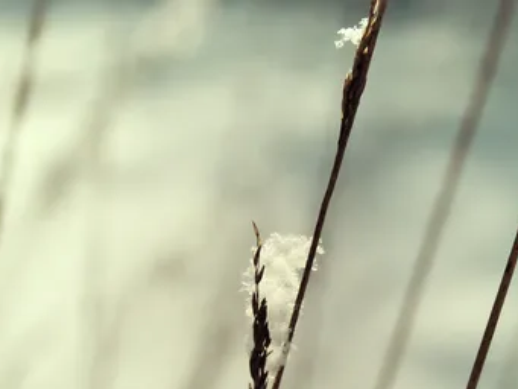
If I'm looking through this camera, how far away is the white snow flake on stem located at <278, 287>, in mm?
171 mm
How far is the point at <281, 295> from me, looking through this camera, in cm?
17.1 cm
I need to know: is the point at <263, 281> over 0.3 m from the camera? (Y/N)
N
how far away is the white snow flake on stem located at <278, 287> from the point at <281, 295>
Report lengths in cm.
0.1 cm
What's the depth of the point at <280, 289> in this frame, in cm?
17.1 cm
